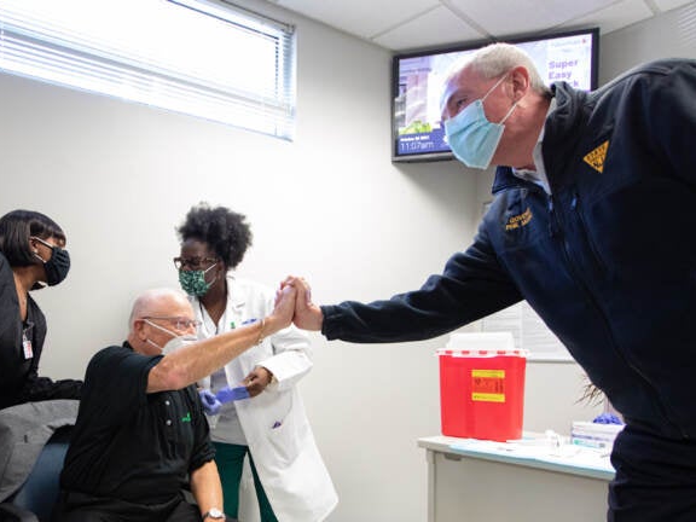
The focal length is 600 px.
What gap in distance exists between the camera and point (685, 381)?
1125 millimetres

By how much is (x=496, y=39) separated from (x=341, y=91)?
1.03 m

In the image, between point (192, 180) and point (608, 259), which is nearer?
point (608, 259)

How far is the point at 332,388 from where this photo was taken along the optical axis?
135 inches

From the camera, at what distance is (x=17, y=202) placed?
2418 millimetres

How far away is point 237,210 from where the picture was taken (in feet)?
10.1

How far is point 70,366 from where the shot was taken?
99.0 inches

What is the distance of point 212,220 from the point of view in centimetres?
264

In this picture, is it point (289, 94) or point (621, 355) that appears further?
point (289, 94)

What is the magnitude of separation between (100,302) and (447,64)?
96.7 inches

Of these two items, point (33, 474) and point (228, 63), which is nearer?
point (33, 474)

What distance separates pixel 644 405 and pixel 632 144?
20.7 inches

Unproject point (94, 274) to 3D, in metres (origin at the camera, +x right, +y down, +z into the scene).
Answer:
(-1.10, 0.06, 2.60)

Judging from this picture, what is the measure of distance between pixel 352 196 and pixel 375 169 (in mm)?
260

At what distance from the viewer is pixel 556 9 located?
3.38 metres

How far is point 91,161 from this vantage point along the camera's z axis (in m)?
2.63

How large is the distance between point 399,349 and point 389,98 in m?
1.59

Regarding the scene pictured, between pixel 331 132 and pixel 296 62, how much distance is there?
44 centimetres

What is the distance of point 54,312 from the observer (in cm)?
248

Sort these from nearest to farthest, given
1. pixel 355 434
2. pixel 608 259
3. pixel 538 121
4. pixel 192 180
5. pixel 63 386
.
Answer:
pixel 608 259, pixel 538 121, pixel 63 386, pixel 192 180, pixel 355 434

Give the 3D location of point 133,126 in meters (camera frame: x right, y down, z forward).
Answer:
(-0.99, -0.62, 2.77)

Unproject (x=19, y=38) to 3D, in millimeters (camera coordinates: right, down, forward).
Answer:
(-1378, -936, 2517)

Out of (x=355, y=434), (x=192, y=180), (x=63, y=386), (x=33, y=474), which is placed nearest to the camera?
(x=33, y=474)
